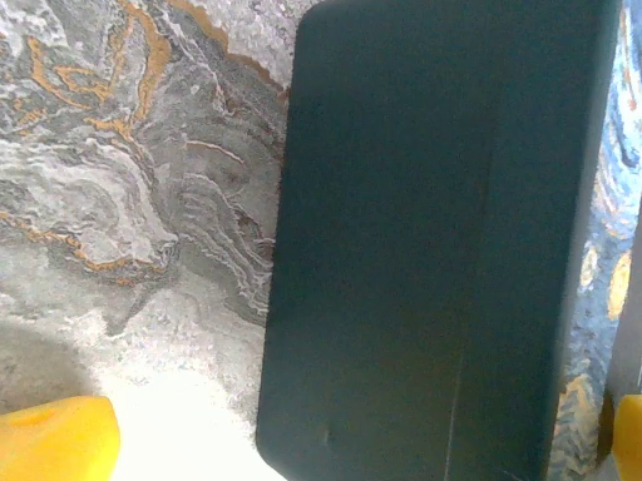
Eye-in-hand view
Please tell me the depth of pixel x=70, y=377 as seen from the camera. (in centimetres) 9.9 cm
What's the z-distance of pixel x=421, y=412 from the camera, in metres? 0.085 m
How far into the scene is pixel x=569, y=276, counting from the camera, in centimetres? 6.4 cm
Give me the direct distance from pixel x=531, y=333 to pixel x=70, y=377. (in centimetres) 8.5 cm
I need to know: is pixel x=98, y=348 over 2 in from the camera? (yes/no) Yes
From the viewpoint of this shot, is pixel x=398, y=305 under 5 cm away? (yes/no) No
